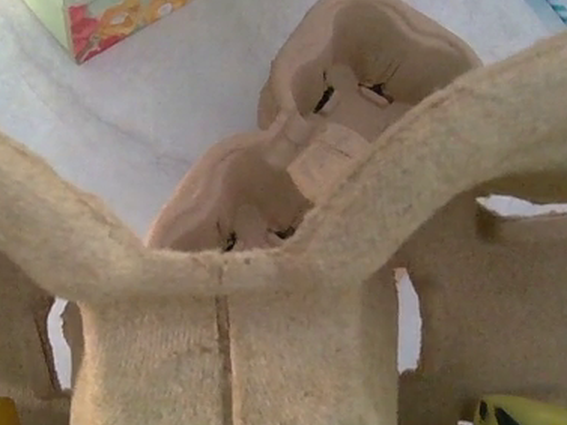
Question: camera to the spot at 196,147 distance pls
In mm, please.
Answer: 353

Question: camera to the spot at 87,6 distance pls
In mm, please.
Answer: 311

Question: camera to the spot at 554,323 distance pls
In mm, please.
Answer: 96

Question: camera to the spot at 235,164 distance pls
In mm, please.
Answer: 271

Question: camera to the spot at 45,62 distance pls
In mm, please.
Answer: 348

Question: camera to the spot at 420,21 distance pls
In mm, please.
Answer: 320

